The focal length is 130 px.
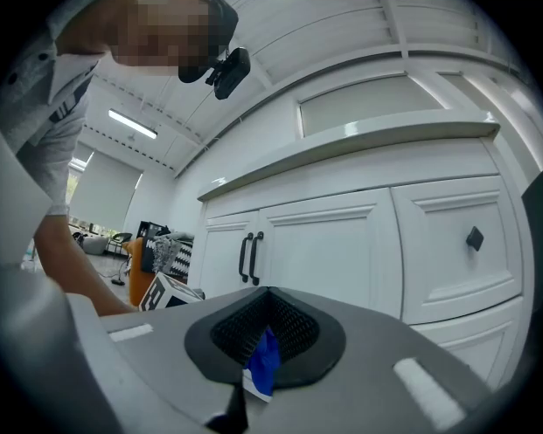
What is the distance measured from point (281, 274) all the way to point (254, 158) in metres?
1.308

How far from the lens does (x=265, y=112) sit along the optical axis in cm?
162.0

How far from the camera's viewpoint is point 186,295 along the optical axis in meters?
0.123

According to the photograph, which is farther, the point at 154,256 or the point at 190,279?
the point at 154,256

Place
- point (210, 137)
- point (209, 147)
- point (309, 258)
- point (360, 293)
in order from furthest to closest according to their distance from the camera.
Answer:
point (209, 147)
point (210, 137)
point (309, 258)
point (360, 293)

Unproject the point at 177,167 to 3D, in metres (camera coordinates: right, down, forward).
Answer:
(-2.828, -1.525, 3.371)

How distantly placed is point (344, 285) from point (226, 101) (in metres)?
2.719

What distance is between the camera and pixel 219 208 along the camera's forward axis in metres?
0.461

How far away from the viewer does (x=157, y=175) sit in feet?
10.281

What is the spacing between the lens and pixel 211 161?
6.927 ft

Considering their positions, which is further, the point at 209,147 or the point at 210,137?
the point at 209,147

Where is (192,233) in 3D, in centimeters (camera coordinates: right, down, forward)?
(-110.9, 23.2, 168.8)

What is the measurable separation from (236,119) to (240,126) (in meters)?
0.184

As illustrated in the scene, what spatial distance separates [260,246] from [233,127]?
2.576m

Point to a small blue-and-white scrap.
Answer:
[264, 364]

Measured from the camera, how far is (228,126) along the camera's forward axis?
6.855 ft

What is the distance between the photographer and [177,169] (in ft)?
11.207

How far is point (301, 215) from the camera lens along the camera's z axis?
0.269m
